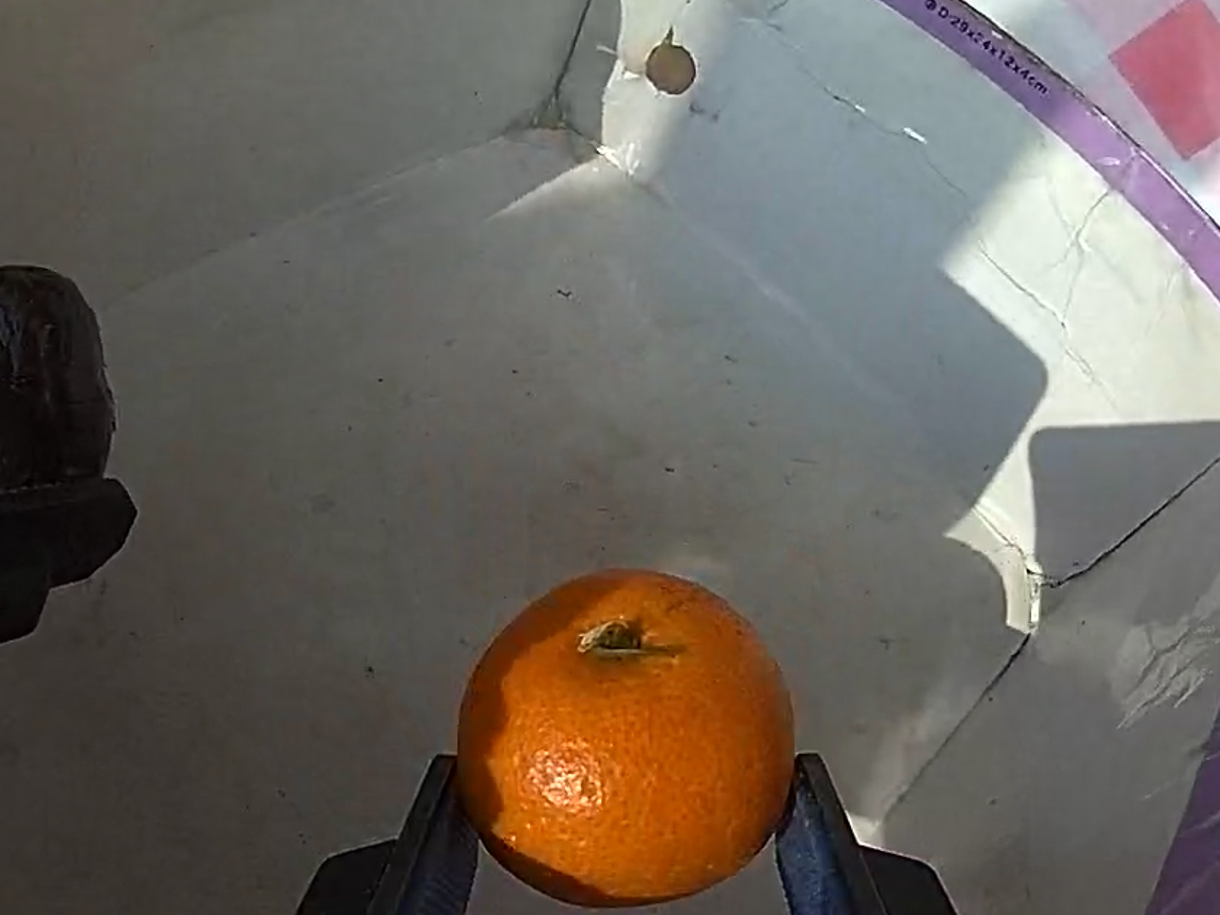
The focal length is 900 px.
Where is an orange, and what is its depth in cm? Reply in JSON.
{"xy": [623, 715], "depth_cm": 10.0}
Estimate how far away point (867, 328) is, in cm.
26.2
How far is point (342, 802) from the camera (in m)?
0.18
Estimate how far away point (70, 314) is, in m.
0.11
